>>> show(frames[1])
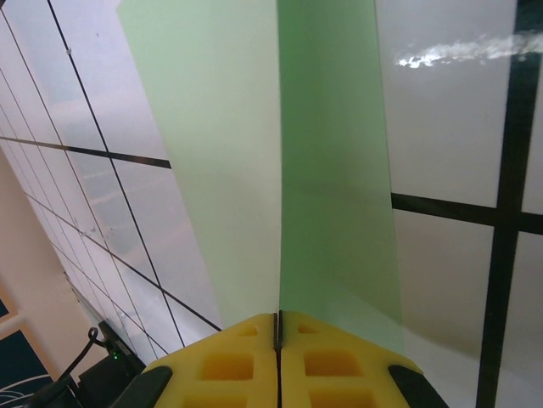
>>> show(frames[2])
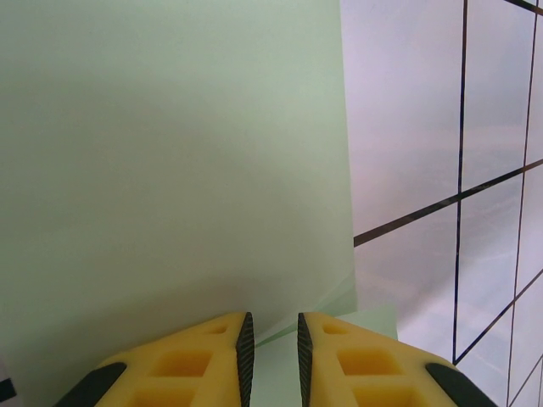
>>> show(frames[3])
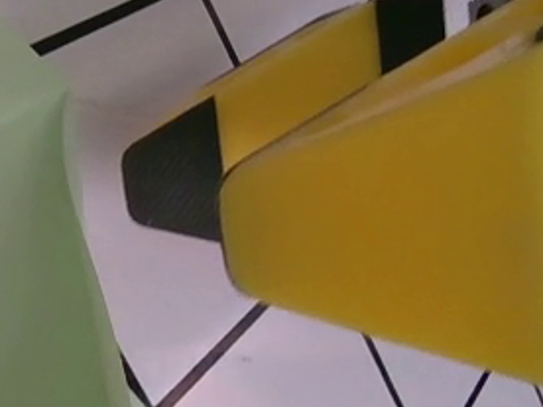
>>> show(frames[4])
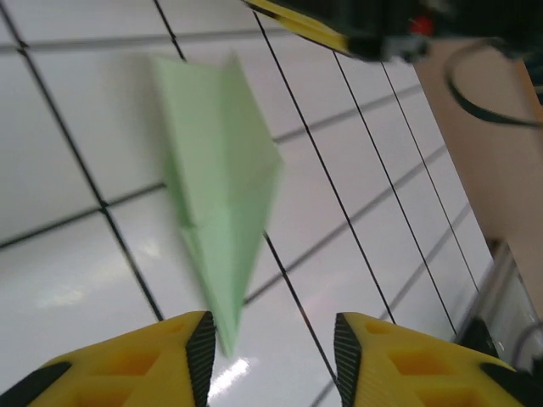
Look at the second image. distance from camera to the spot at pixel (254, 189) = 4 in.
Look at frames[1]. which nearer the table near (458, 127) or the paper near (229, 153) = The table.
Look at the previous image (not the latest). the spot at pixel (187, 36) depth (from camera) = 10 in.
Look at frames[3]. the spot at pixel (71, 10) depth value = 8 in.
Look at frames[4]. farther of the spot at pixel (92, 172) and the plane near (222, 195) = The plane near (222, 195).
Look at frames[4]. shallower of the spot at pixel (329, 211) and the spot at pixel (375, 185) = The spot at pixel (329, 211).
